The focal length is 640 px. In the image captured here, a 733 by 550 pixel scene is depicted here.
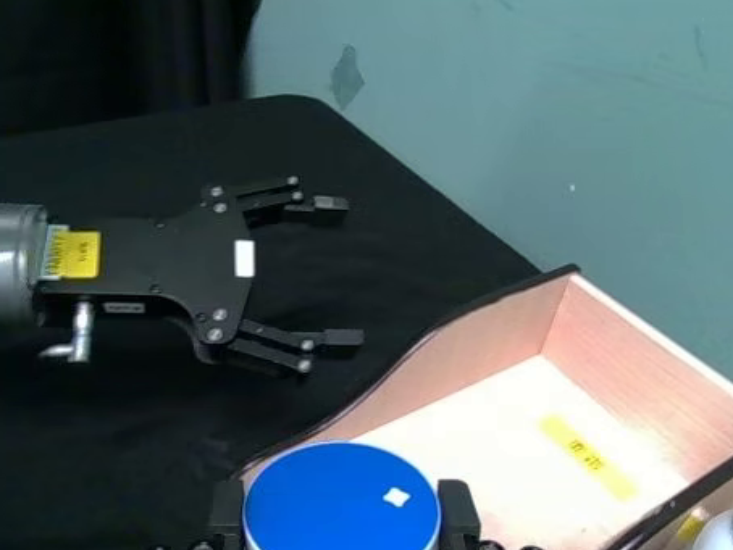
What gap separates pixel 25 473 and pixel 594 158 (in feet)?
1.45

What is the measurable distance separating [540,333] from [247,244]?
0.15 meters

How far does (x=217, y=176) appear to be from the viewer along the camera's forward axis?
2.083ft

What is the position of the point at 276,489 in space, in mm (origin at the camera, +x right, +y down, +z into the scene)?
(-22, 52, 150)

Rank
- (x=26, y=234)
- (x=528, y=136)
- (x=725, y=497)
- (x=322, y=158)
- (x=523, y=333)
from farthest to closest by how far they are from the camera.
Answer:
(x=322, y=158), (x=528, y=136), (x=523, y=333), (x=26, y=234), (x=725, y=497)

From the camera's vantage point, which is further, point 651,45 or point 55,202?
point 55,202

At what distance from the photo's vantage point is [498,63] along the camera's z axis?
55.0 cm

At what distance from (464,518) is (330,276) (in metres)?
0.39

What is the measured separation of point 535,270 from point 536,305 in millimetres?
261

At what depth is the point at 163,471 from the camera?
1.174 feet

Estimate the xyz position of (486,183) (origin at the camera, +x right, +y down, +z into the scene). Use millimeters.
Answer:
(109, -84, 600)

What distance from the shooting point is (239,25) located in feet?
3.01

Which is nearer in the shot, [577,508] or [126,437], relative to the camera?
[577,508]

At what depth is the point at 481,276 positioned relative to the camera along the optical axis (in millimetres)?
548

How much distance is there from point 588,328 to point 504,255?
26.4 centimetres

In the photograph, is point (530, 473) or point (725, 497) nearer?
point (725, 497)

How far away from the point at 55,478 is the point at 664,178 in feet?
1.42

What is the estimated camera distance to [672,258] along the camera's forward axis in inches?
18.11

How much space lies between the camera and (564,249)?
54.2 cm

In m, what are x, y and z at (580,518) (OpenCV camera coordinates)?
(0.089, 0.103, 0.270)

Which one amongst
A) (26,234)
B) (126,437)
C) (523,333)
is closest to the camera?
(26,234)

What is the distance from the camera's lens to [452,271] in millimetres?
549

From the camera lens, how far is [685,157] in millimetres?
433
